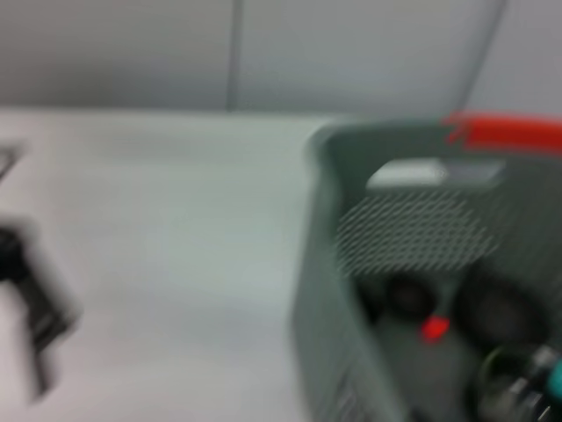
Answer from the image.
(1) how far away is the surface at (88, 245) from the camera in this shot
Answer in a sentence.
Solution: Along the camera's viewing axis, the surface at (88, 245) is 48.7 cm out.
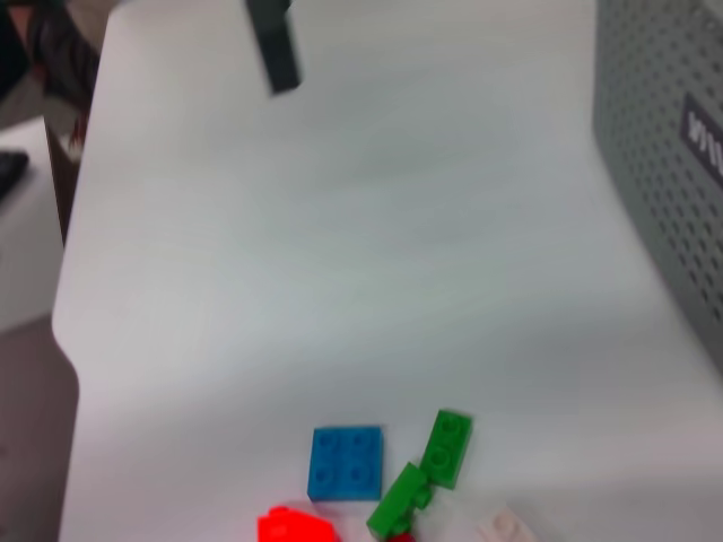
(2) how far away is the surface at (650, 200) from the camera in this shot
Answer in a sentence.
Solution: Along the camera's viewing axis, the surface at (650, 200) is 31.8 cm out.
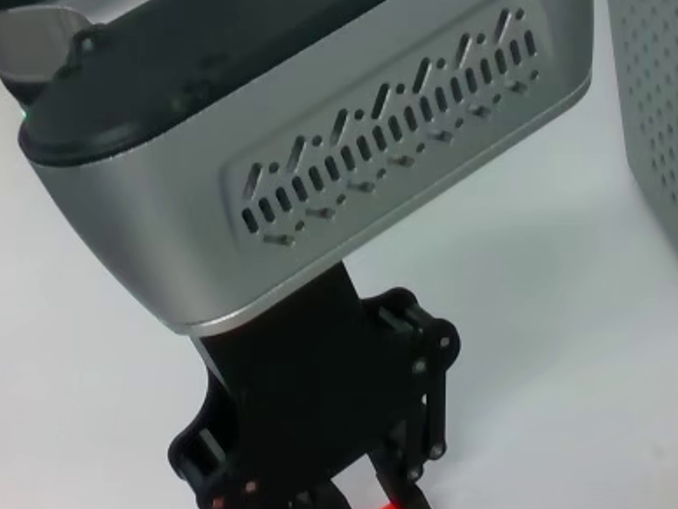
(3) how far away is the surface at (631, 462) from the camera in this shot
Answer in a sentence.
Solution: Along the camera's viewing axis, the surface at (631, 462) is 34.6 cm out.
